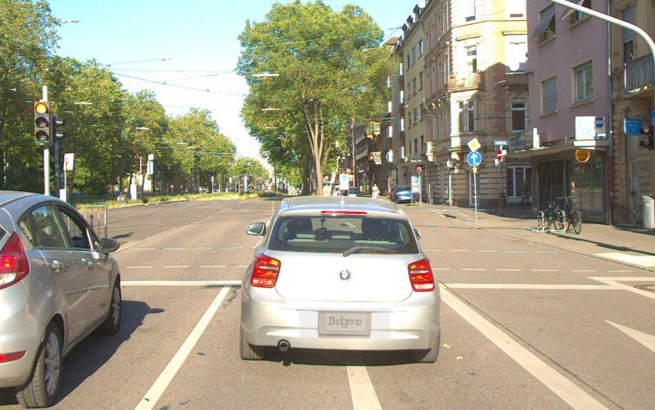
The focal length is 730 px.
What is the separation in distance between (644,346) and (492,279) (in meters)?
5.03

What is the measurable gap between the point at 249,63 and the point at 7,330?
65.4m

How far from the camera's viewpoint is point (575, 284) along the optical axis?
38.5 feet

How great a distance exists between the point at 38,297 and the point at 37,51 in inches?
2648

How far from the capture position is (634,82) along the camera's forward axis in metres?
23.4

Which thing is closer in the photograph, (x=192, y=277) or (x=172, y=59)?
(x=192, y=277)

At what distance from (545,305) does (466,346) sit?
290cm

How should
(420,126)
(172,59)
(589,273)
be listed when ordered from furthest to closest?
(420,126)
(172,59)
(589,273)

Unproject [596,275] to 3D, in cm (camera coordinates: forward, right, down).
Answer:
(1301, 478, 119)

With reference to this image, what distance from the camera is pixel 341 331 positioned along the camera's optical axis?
6.39 meters

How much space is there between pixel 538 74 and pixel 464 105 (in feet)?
51.4

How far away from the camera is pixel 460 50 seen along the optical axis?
168 feet

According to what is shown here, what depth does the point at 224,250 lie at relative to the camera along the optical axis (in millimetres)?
16939

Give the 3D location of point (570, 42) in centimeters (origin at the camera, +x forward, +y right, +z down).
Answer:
(3037, 1020, -649)

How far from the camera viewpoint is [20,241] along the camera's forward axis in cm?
494

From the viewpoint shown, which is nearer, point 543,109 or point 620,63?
point 620,63

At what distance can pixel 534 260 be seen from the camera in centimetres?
1549

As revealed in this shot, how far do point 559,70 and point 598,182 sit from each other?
604 cm

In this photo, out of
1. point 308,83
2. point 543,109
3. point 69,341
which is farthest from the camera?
point 308,83

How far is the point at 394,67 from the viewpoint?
67843 mm

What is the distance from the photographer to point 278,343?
5.77 metres

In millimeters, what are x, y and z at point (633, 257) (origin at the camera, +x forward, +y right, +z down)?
(16016, 6714, 1098)

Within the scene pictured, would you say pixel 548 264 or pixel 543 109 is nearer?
pixel 548 264
